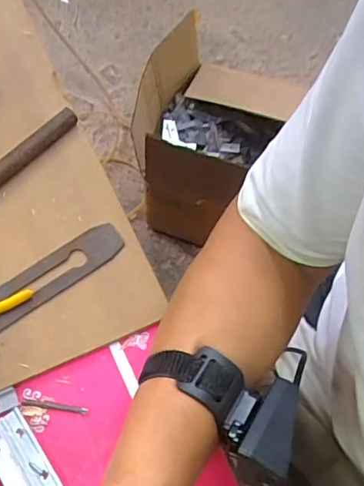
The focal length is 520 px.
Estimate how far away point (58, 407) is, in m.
0.45
